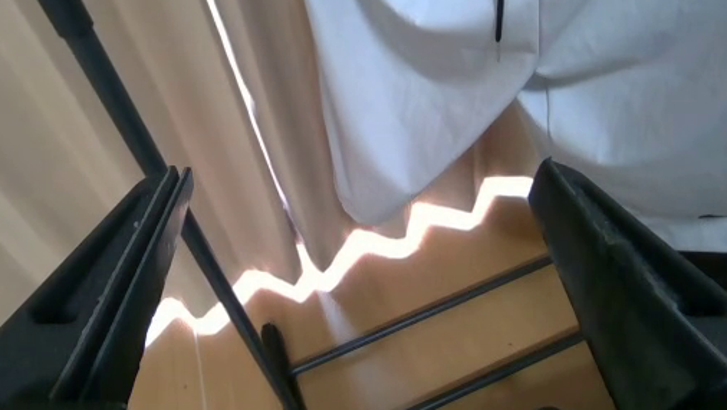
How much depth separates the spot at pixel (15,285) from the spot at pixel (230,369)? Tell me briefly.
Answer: About 141 millimeters further away.
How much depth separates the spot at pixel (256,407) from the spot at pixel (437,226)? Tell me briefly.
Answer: About 215 millimeters further away.
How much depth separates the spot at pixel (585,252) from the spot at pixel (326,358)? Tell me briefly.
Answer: About 779 millimeters further away.
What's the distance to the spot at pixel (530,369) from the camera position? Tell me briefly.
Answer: The depth is 851 millimeters.
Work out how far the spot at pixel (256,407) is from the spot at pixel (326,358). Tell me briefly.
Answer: About 158 millimeters.
